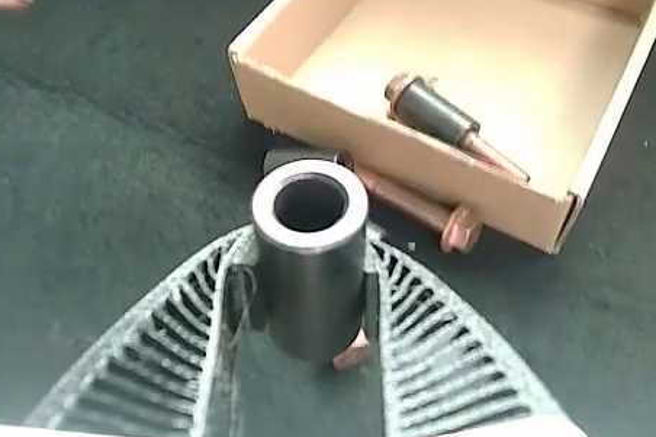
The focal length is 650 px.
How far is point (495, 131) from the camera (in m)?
0.298
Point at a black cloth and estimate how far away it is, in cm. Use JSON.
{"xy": [64, 145], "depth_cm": 31.1}
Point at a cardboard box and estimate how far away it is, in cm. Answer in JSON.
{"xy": [531, 18], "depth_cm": 34.7}
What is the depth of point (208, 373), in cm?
8.9
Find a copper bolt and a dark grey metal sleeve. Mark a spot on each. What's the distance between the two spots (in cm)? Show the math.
Copper bolt: pixel (457, 225), depth ≈ 25.4 cm
Dark grey metal sleeve: pixel (309, 206), depth ≈ 12.1 cm
Difference across the image ≈ 5.3 cm
Depth difference = 25.4 - 12.1 = 13.3 cm
Total distance = √(difference across the image² + depth difference²) = √(5.3² + 13.3²) = 14.3 cm
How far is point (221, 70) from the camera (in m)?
0.339
